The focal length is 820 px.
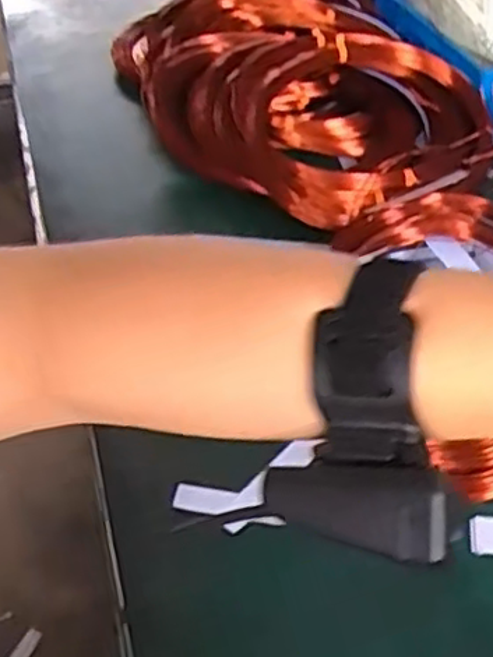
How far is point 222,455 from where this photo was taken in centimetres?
46.0

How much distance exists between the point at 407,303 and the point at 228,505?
224mm

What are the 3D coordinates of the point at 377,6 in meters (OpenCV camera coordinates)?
(0.133, -0.326, 0.812)

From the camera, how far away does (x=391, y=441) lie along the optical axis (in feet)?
0.91

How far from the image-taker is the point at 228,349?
0.28m

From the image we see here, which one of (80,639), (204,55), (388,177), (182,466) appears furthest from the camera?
(80,639)

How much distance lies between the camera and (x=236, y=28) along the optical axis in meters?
0.74

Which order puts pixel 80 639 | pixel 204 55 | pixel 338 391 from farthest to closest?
pixel 80 639, pixel 204 55, pixel 338 391

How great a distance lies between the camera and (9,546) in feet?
4.36

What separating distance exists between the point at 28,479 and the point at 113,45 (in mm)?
818

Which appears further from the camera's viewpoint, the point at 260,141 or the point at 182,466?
the point at 260,141

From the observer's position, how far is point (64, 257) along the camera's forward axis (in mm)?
323

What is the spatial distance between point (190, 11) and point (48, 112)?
0.16 metres

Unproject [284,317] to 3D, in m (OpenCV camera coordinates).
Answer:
(0.013, -0.004, 0.280)

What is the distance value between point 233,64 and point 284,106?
0.07 meters

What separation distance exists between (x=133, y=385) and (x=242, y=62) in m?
0.45

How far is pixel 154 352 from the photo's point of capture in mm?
288

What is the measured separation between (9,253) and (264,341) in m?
0.11

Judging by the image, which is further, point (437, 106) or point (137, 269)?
point (437, 106)

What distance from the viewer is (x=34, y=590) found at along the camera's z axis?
1.27 meters

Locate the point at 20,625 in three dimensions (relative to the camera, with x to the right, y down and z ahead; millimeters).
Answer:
(-333, 441, 1249)

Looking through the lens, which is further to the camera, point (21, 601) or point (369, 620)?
point (21, 601)

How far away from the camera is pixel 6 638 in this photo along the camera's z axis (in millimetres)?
1238
